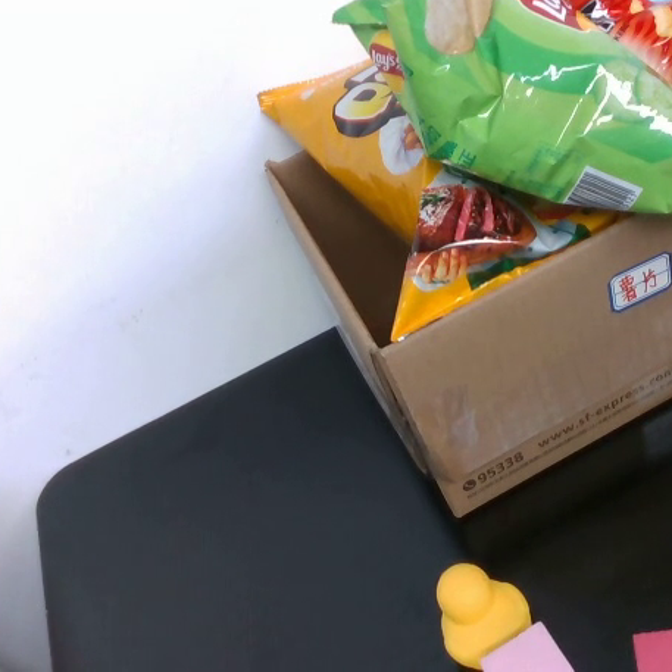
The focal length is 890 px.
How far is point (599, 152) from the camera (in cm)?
39.4
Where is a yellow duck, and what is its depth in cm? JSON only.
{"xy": [485, 612], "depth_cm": 45.0}
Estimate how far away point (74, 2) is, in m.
0.49
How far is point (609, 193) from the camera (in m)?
0.41
